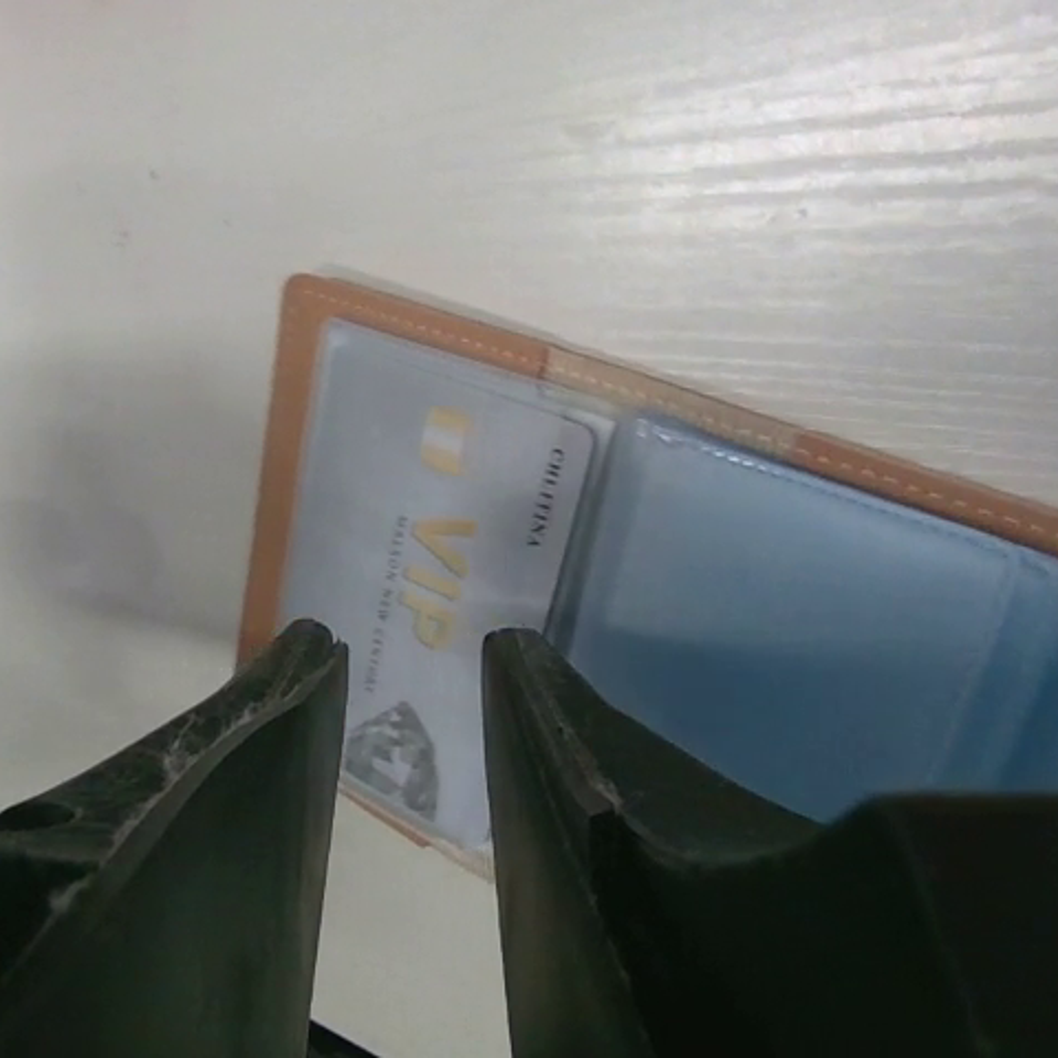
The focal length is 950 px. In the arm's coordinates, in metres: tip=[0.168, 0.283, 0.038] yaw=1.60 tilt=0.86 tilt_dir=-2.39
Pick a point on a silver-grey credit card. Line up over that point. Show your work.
Silver-grey credit card: pixel (450, 457)
Spot straight below the gripper: (503, 596)
Gap right in the image: about -0.013 m
Gap up in the image: about 0.024 m
Image right, in the arm's axes = (cos(yaw), sin(yaw)) = (cos(1.60), sin(1.60)) = (-0.029, 1.000)
Image up, in the arm's axes = (-sin(yaw), cos(yaw)) = (-1.000, -0.029)
Move = gap right * image right + gap up * image up = -0.013 * (-0.029, 1.000) + 0.024 * (-1.000, -0.029) = (-0.024, -0.014) m
New position = tip + move = (0.168, 0.283) + (-0.024, -0.014) = (0.144, 0.269) m
Distance to move = sqrt((-0.024)^2 + (-0.014)^2) = 0.028 m
Lined up to begin with (within 0.02 m)? 0.028 >= 0.02, so no
